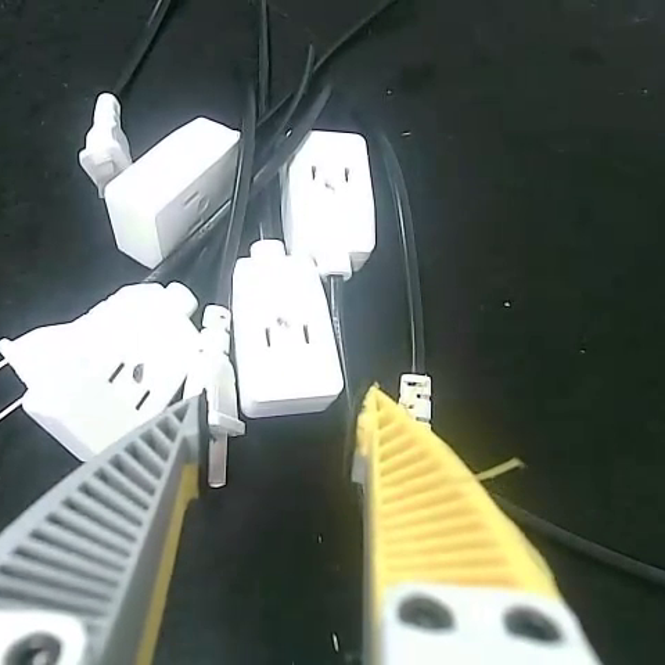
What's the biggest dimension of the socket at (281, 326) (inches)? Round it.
approximately 2 inches

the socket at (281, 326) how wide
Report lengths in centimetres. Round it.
approximately 3 centimetres

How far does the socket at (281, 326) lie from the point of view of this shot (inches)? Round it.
approximately 8 inches

